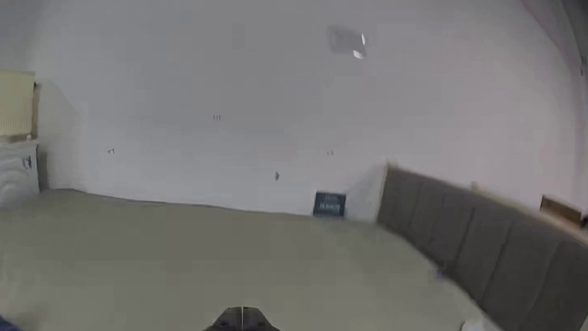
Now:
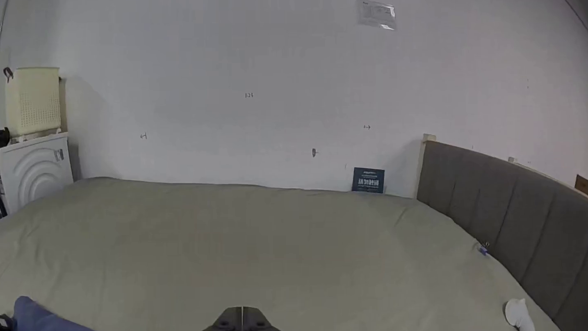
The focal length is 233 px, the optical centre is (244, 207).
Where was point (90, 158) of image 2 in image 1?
[58, 169]
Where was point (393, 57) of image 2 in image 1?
[361, 86]
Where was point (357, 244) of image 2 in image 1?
[314, 268]
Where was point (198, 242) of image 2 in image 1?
[157, 262]
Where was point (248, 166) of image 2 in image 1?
[212, 187]
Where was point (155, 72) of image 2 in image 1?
[128, 86]
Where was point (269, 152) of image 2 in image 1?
[233, 174]
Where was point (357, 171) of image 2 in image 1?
[319, 195]
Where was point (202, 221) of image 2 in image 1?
[163, 241]
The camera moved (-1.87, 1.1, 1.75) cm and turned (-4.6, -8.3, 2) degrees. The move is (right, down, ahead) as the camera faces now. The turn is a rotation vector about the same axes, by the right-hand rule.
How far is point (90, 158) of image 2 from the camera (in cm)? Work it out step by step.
Same point in image 1: (58, 169)
Lens distortion: too large to triangulate
Depth by eye ≈ 141.2 cm
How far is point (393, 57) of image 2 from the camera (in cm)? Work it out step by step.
Same point in image 1: (361, 86)
Lens distortion: too large to triangulate
Depth by eye ≈ 87.8 cm
